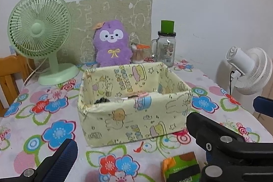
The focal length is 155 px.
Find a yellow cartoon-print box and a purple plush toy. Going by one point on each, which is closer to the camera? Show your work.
Yellow cartoon-print box: at (134, 116), depth ≈ 25.1 cm
Purple plush toy: at (111, 44), depth ≈ 54.7 cm
Compare the depths: 25.1 < 54.7
Closer: yellow cartoon-print box
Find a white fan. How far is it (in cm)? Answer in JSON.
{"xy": [251, 71], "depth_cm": 67.2}
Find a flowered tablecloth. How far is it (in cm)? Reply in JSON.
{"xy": [48, 136], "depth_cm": 29.1}
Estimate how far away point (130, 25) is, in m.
0.637
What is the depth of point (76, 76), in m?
0.546
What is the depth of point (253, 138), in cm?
28.4
